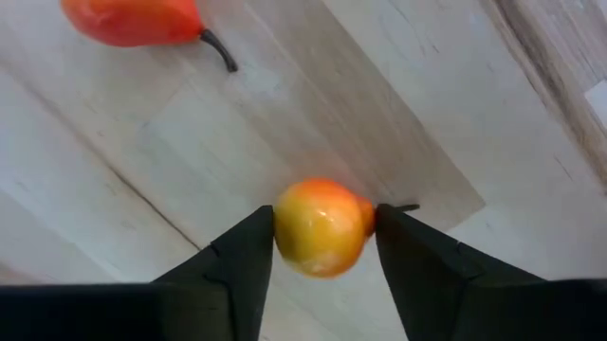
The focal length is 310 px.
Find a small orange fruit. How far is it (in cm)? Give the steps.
Location: (321, 227)
Edge pixels: (275, 204), (361, 251)
Span in pixels = sqrt((361 - 275)^2 + (251 - 204)^2) = 98 px
Real span: about 3.1 cm
Depth = focal length * real span / span in pixels = 310 * 3.1 / 98 = 9.8 cm
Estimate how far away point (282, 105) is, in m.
0.102
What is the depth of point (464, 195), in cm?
10.8
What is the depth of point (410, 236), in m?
0.080
